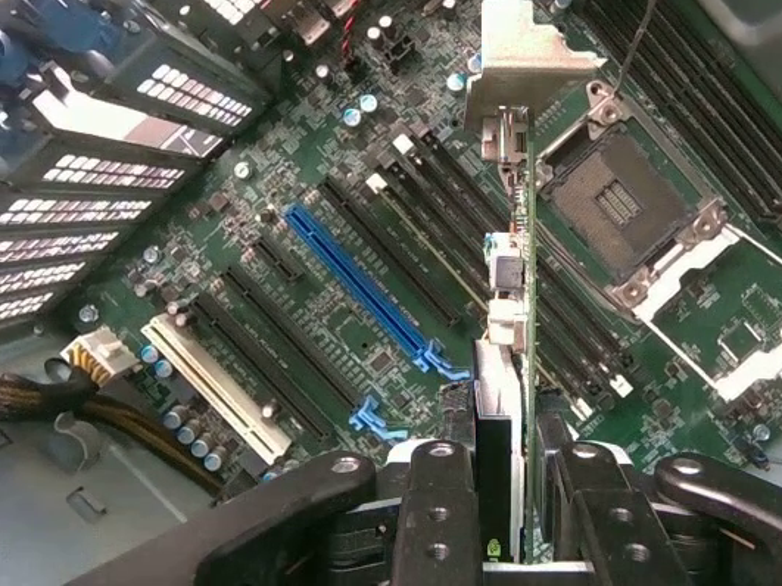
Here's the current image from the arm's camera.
**Give me the width of the empty CPU socket at 625,195, please. Report lengths in mm. Return JSON.**
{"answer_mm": 61}

